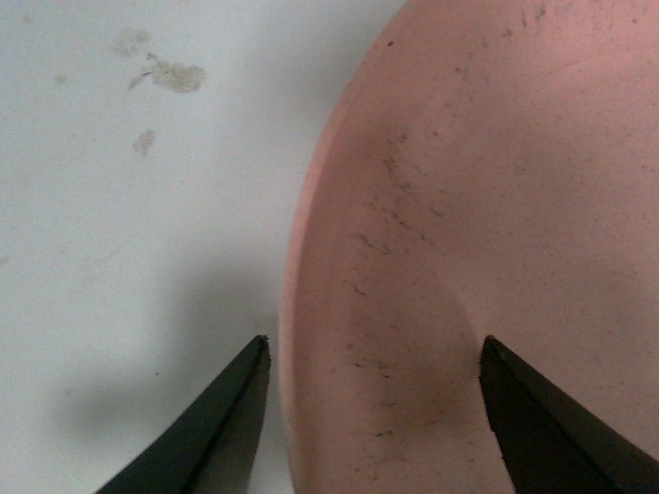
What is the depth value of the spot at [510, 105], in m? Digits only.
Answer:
0.111
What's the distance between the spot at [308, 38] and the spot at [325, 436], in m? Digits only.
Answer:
0.109
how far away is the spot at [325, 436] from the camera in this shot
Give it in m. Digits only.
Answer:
0.087
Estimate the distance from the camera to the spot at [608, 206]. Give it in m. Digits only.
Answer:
0.110
